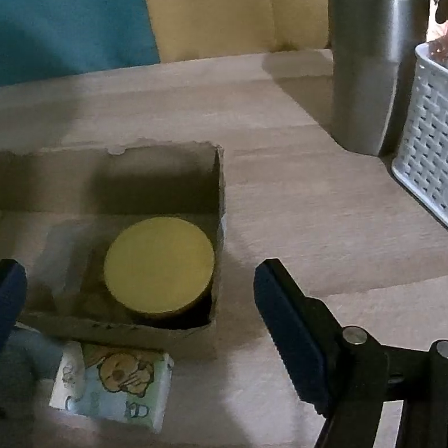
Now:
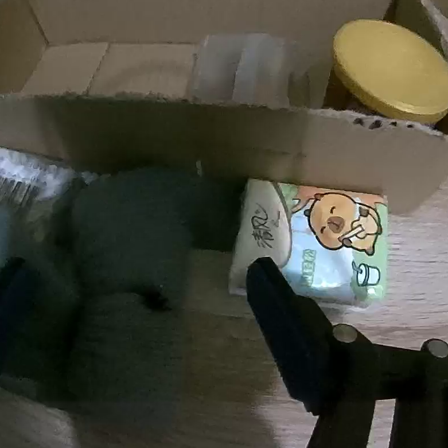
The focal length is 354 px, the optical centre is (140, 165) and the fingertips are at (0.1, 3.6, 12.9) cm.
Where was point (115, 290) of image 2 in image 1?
out of view
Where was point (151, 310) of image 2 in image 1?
out of view
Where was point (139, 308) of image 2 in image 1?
out of view
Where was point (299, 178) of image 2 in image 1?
[100, 340]
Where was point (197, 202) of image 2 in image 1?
[36, 353]
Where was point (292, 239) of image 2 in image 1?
[86, 384]
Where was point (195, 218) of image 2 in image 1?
[35, 363]
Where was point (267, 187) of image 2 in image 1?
[76, 347]
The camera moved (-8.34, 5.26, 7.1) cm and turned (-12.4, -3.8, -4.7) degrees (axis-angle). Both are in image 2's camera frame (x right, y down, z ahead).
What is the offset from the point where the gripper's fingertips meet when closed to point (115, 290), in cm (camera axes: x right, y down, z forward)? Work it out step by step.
Match in image 1: out of view, so can't triangulate
Estimated depth ≈ 11.4 cm
Right of the camera ≈ -0.8 cm
Down from the camera ≈ 4.2 cm
Offset = (right, down, depth) − fingertips = (-0.8, 4.2, 11.4) − (0.1, 3.6, 12.9) = (-0.9, 0.6, -1.5) cm
Between the fingers? yes
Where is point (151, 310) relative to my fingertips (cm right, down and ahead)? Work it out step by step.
Match in image 1: out of view, so can't triangulate
Estimated depth ≈ 11.3 cm
Right of the camera ≈ 0.4 cm
Down from the camera ≈ 4.9 cm
Offset = (right, down, depth) − fingertips = (0.4, 4.9, 11.3) − (0.1, 3.6, 12.9) = (0.3, 1.3, -1.6) cm
Between the fingers? yes
